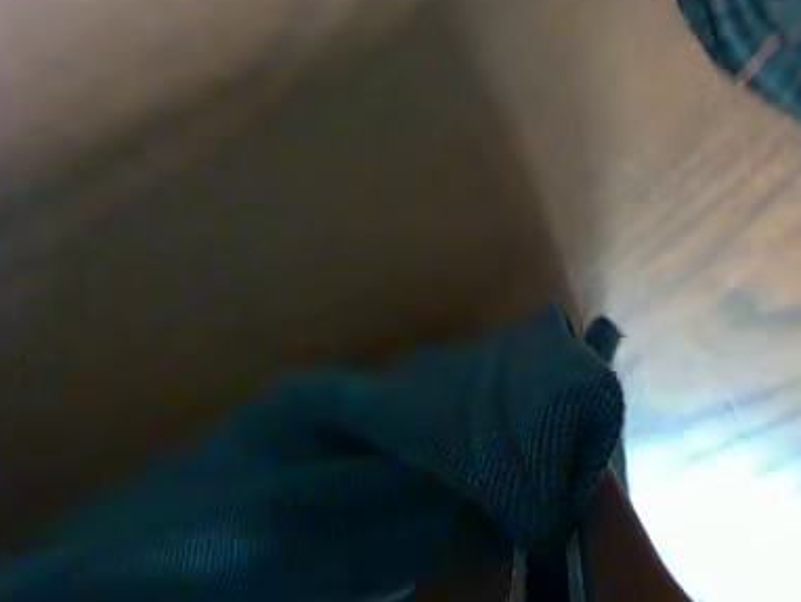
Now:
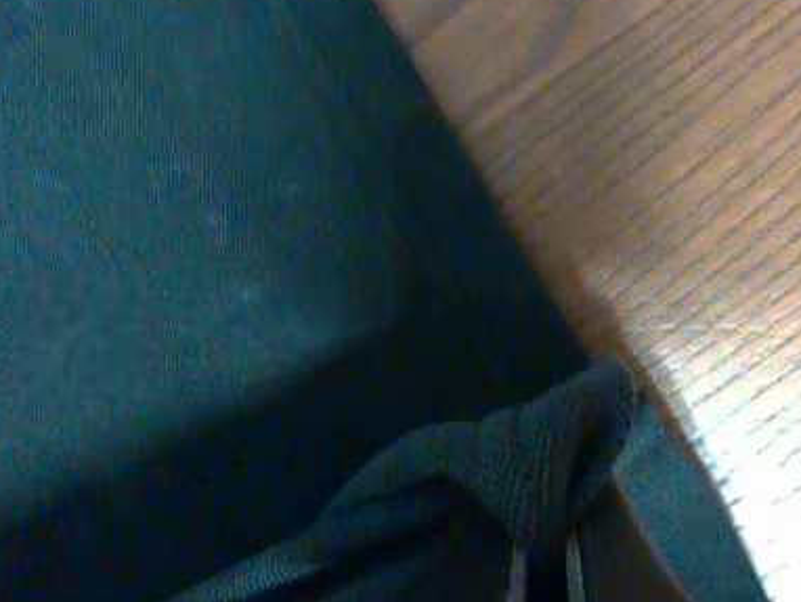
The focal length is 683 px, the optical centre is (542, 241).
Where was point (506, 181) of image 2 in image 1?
[469, 6]
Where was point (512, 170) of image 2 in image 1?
[471, 1]
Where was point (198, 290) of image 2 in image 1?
[319, 58]
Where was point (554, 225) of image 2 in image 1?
[491, 27]
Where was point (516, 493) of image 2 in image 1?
on the gripper
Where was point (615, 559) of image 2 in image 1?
on the gripper
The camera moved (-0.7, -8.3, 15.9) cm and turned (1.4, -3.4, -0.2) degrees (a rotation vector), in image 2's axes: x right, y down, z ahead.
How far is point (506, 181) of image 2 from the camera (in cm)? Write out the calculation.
Same point in image 1: (469, 6)
Lens distortion: small
Corrected for the turn = (469, 6) rotated by (-1.4, 3.4, 0.2) degrees = (511, 25)
Shift in y = 25 - 181 = -156 px
Pixels from centre = 25 - 241 = -216 px
Depth = (focal length * move down - pixels from centre * move ahead) / shift = (683 * (-8.3) - (-216) * 15.9) / (-156) = (-5668.9 - (-3434.4)) / (-156) = -2234.5 / (-156) = 14.3 cm
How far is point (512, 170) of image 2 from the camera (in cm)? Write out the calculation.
Same point in image 1: (471, 1)
Lens distortion: small
Corrected for the turn = (471, 1) rotated by (-1.4, 3.4, 0.2) degrees = (513, 20)
Shift in y = 20 - 170 = -150 px
Pixels from centre = 20 - 241 = -221 px
Depth = (focal length * move down - pixels from centre * move ahead) / shift = (683 * (-8.3) - (-221) * 15.9) / (-150) = (-5668.9 - (-3513.9)) / (-150) = -2155 / (-150) = 14.4 cm
